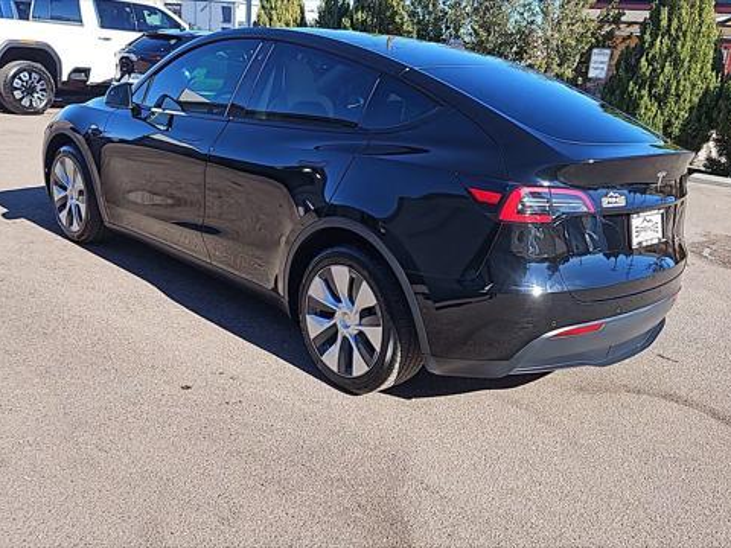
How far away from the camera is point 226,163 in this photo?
157 inches

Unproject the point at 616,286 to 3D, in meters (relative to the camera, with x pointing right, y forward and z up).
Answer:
(1.05, 3.08, -0.05)

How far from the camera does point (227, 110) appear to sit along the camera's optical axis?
13.5 feet

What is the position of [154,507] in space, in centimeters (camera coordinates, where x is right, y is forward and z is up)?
(-75, 266, -83)

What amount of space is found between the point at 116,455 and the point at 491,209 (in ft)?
5.76

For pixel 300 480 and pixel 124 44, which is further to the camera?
pixel 124 44

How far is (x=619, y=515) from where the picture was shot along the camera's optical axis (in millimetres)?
2709

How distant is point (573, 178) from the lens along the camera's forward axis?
2913mm

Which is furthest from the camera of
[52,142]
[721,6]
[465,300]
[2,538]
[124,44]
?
[721,6]

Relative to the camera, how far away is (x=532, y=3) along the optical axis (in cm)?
1253

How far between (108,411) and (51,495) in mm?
604

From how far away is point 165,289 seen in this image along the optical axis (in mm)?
4761

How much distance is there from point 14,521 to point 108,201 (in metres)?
2.82

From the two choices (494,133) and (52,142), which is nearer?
(494,133)

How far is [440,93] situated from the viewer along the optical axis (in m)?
3.26

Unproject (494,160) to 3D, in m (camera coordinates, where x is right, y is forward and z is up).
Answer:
(0.51, 2.97, 0.45)

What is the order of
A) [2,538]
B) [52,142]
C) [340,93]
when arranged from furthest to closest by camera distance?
[52,142]
[340,93]
[2,538]

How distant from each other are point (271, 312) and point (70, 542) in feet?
7.01

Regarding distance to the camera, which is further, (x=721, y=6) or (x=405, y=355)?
(x=721, y=6)

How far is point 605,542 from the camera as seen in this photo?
2561 millimetres

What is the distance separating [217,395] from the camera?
346cm

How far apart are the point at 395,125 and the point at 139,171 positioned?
6.68 ft

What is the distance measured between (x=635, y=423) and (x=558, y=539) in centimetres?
101
